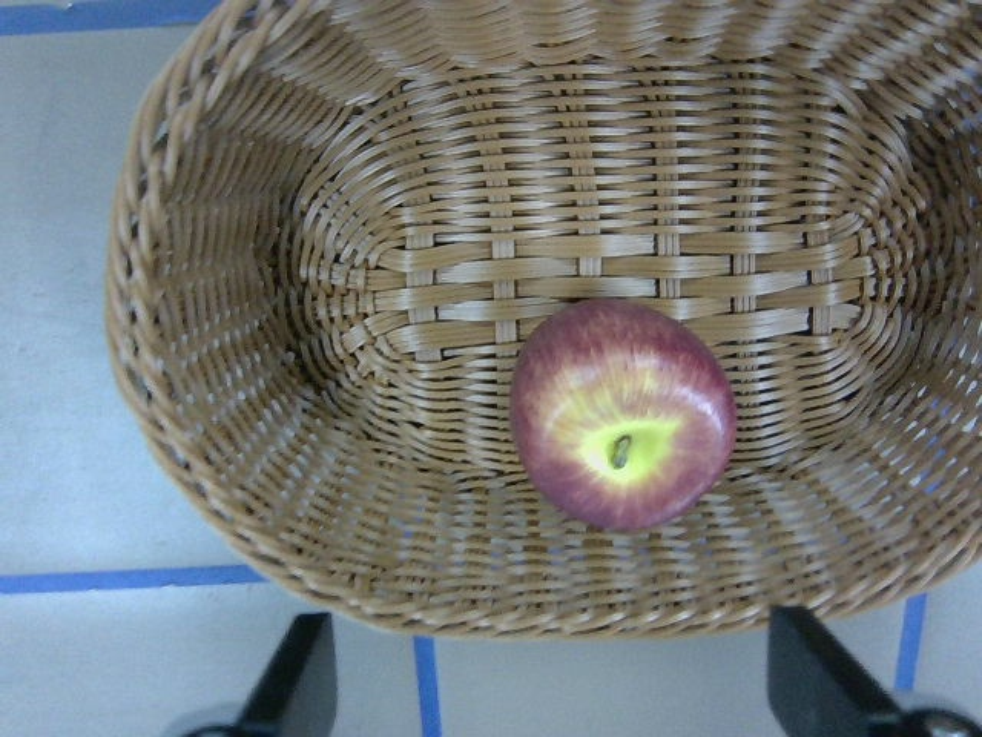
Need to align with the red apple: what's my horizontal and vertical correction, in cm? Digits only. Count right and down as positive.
3, -4
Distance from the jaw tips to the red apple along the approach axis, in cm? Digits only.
8
